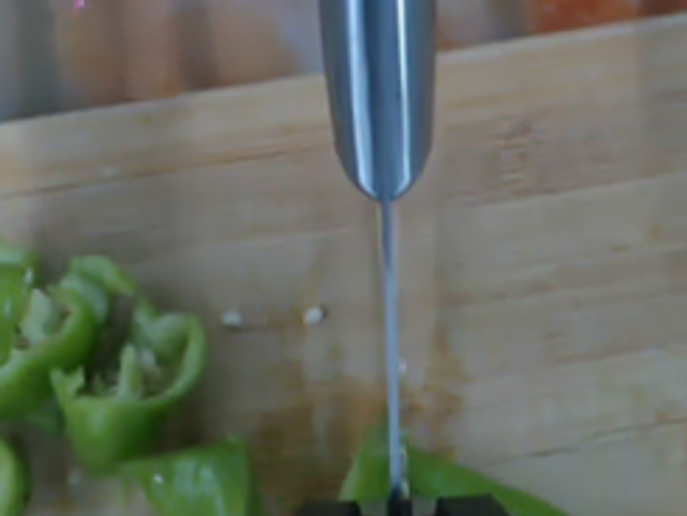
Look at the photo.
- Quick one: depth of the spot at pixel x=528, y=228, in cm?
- 30.2 centimeters
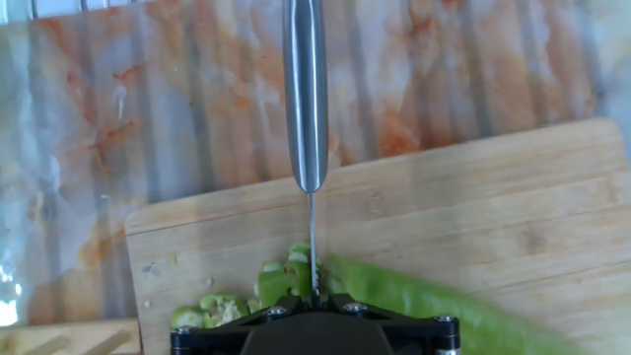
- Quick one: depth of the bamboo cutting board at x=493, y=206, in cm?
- 29.4 centimeters
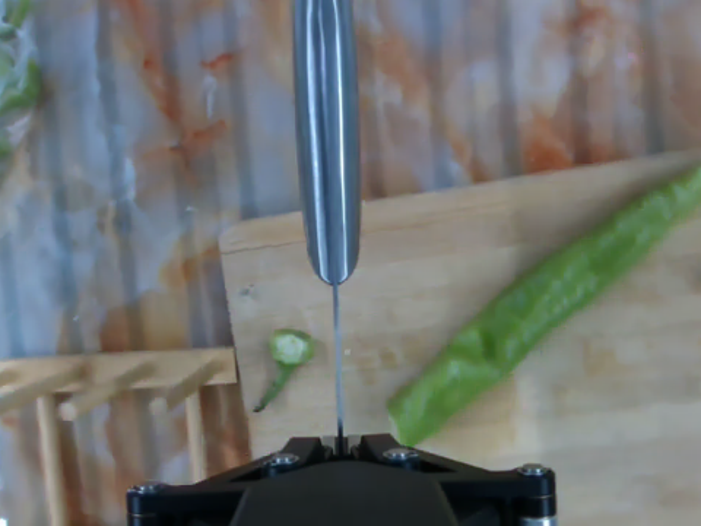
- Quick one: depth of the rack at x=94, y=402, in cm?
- 33.2 centimeters
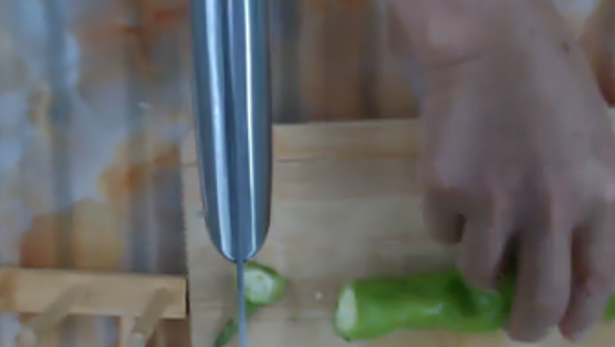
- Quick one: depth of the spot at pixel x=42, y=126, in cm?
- 42.6 centimeters
